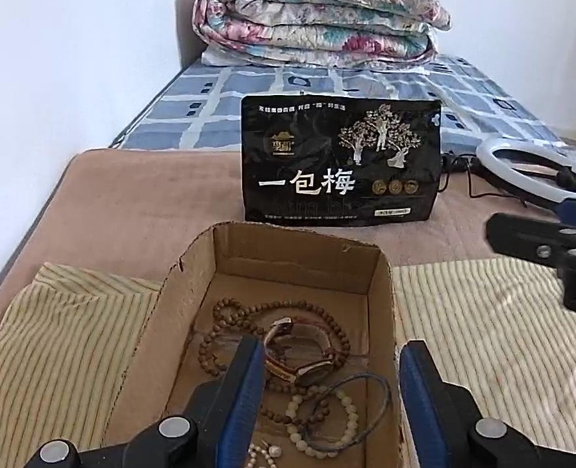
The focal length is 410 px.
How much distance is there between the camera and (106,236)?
45.8 centimetres

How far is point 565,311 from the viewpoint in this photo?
37.0 centimetres

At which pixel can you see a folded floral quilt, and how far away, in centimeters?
(322, 16), 105.1 centimeters

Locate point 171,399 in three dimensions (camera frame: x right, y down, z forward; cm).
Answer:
(-9.4, 12.9, 29.5)

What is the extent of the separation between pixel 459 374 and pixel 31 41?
626mm

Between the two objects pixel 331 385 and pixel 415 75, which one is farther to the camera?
pixel 415 75

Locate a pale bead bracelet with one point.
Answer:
(322,417)

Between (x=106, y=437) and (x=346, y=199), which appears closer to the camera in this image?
(x=106, y=437)

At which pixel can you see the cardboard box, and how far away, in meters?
[168, 319], 0.311 meters

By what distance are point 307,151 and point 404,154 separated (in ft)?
0.38

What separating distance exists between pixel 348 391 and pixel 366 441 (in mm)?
47

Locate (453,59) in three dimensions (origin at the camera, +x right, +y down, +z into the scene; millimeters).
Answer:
(643, -705, 1437)

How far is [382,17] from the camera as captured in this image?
3.412 feet

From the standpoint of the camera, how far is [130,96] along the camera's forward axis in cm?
79.5

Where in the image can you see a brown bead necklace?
(221, 322)

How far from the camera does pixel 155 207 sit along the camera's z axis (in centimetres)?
51.1

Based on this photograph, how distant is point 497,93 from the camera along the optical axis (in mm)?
1105

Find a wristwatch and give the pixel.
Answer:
(304,350)

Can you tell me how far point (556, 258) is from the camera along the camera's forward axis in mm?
132

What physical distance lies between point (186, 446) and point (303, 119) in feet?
1.36

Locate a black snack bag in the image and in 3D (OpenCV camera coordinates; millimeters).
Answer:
(342,161), at (62, -85, 468)

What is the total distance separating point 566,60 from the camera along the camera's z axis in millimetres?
1468

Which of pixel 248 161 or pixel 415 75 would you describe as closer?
pixel 248 161
